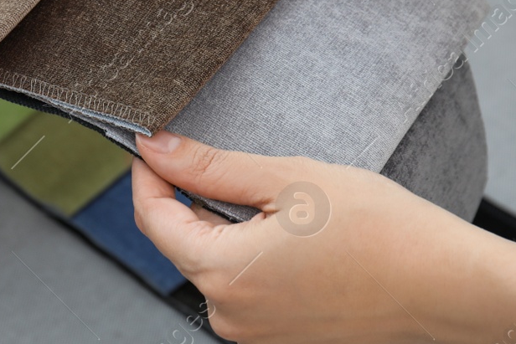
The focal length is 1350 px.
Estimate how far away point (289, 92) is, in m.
0.621
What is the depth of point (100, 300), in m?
0.775
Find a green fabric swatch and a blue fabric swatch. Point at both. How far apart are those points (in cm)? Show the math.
Green fabric swatch: pixel (45, 151), depth ≈ 85.1 cm
Blue fabric swatch: pixel (126, 236), depth ≈ 80.7 cm
Gap across the image ≈ 6.9 cm
Depth gap = 85.1 − 80.7 = 4.4 cm
Distance = √(gap across the image² + depth gap²) = √(6.9² + 4.4²) = 8.2 cm
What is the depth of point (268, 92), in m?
0.621
